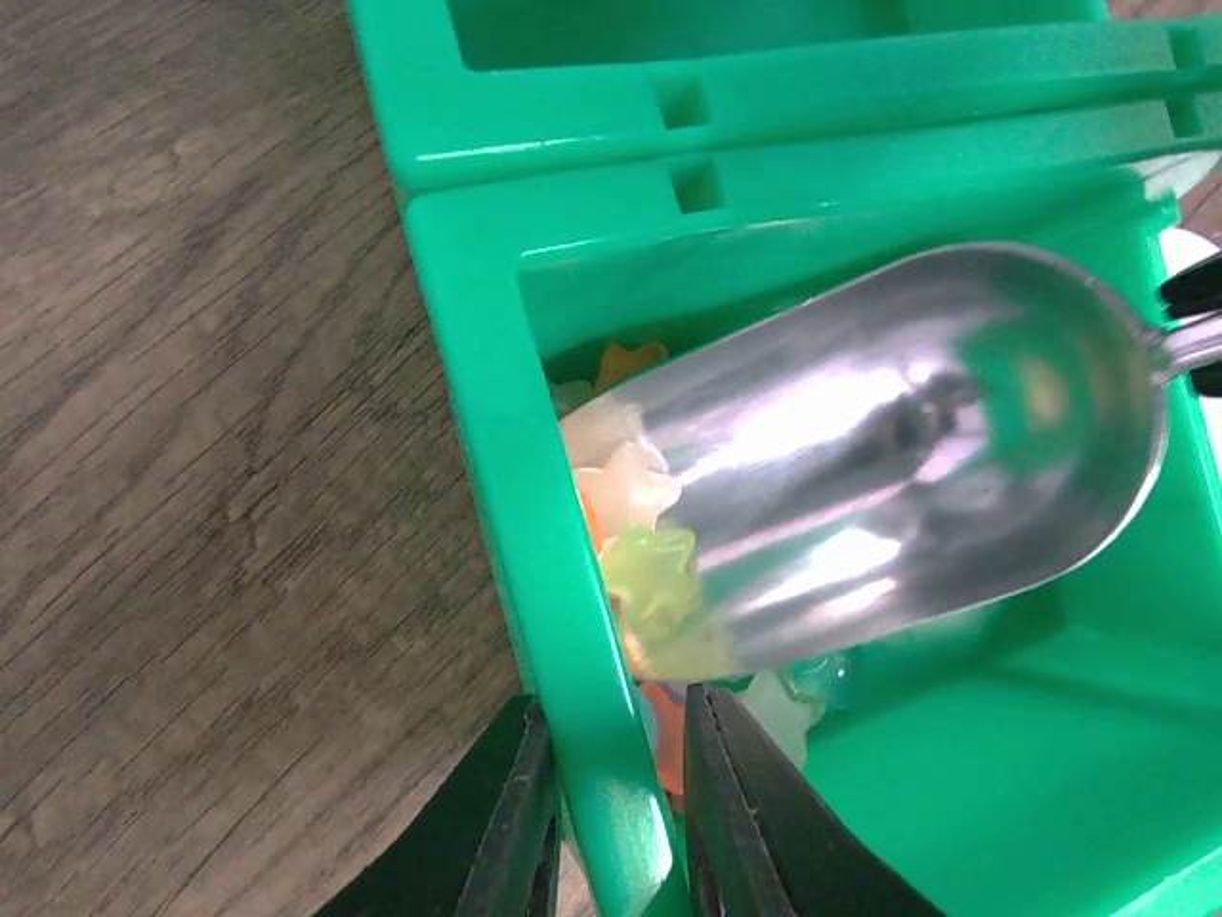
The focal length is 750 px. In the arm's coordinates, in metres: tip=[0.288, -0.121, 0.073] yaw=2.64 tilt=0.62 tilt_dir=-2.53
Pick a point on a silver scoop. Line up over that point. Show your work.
Silver scoop: pixel (927, 440)
Going straight down, the gripper lands at: (623, 737)
Error right in the image: about 0.056 m
Error up in the image: about 0.041 m
Image right, in the arm's axes = (cos(yaw), sin(yaw)) = (cos(2.64), sin(2.64)) = (-0.877, 0.481)
Image up, in the arm's axes = (-sin(yaw), cos(yaw)) = (-0.481, -0.877)
Move = error right * image right + error up * image up = 0.056 * (-0.877, 0.481) + 0.041 * (-0.481, -0.877) = (-0.069, -0.009) m
New position = tip + move = (0.288, -0.121) + (-0.069, -0.009) = (0.219, -0.130) m
Distance to move = sqrt((-0.069)^2 + (-0.009)^2) = 0.070 m
Lined up to begin with (within 0.02 m)? 0.070 >= 0.02, so no
